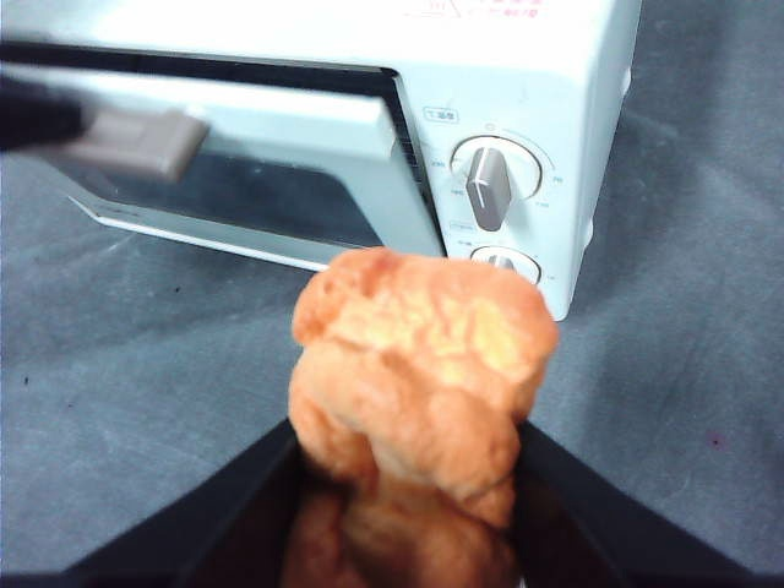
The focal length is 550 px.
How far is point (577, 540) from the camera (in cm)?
7.7
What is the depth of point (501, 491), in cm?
9.3
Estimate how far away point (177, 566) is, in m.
0.068
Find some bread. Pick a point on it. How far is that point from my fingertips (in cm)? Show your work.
Where the fingertips would meet: at (406, 424), depth ≈ 12.3 cm
Bread: at (417, 355), depth ≈ 9.4 cm
Forward = object depth - fingertip depth = 9.4 - 12.3 = -2.9 cm
Right of the fingertips ≈ 0.2 cm
Down from the fingertips ≈ -1.9 cm
Total distance = √(forward² + right² + down²) = √((-2.9)² + 0.2² + (-1.9)²) = 3.5 cm
